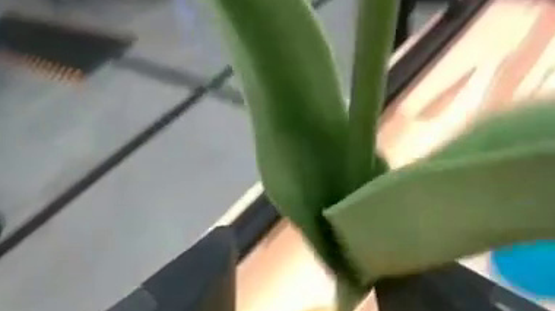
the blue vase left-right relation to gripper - Right.
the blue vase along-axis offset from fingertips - 14.6 cm.
